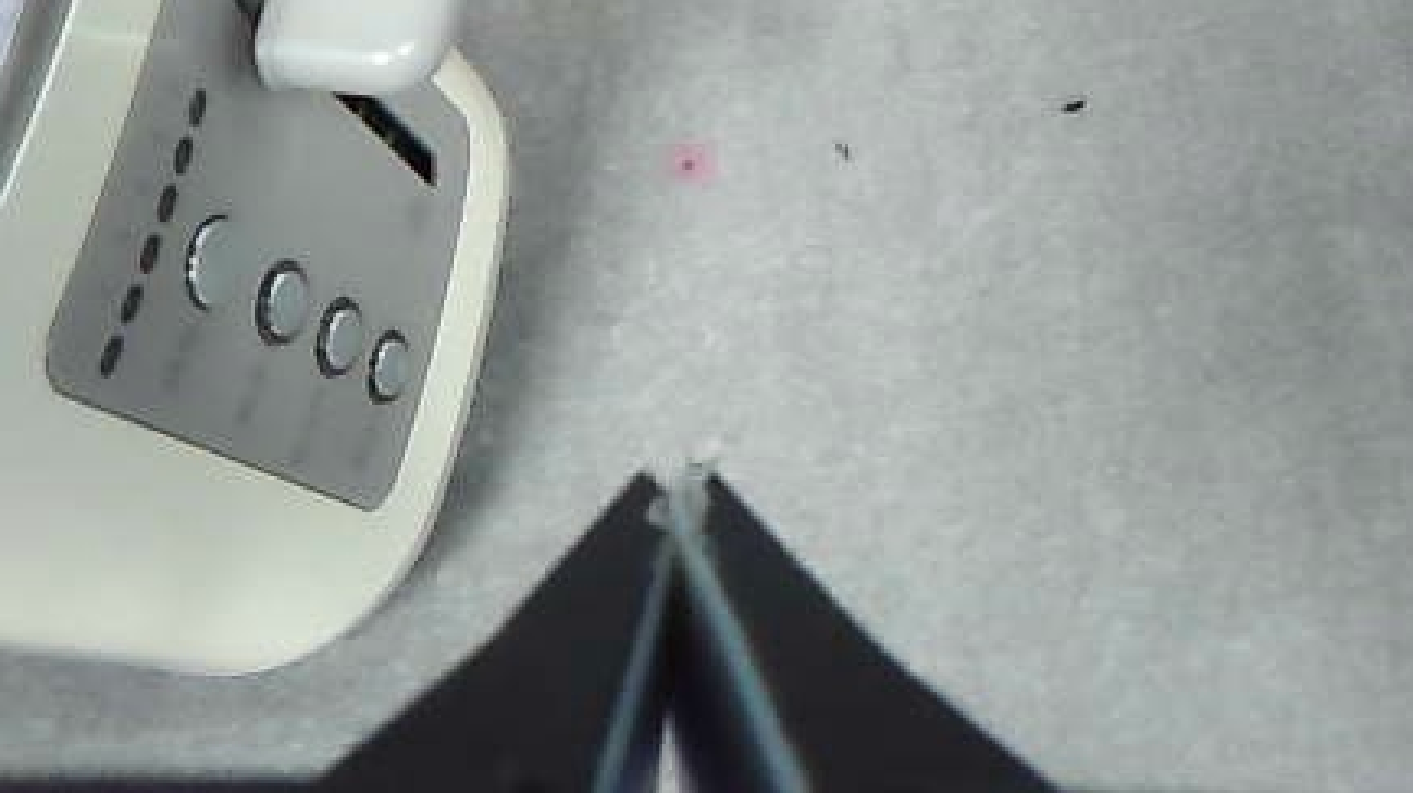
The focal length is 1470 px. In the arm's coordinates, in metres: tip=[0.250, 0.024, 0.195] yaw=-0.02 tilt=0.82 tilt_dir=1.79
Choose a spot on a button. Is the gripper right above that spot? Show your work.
Button: at (341, 337)
Going straight down, the gripper lands at: (908, 710)
Offset right in the image: about -0.089 m
Offset up in the image: about 0.055 m
Image right, in the arm's axes = (cos(yaw), sin(yaw)) = (cos(-0.02), sin(-0.02)) = (1.000, -0.020)
Image up, in the arm's axes = (-sin(yaw), cos(yaw)) = (0.020, 1.000)
Move = offset right * image right + offset up * image up = -0.089 * (1.000, -0.020) + 0.055 * (0.020, 1.000) = (-0.088, 0.057) m
Target = tip + move = (0.250, 0.024) + (-0.088, 0.057) = (0.162, 0.081) m
Length of the move = sqrt((-0.088)^2 + 0.057^2) = 0.105 m
Lined up (within 0.02 m)? 0.105 >= 0.02, so no
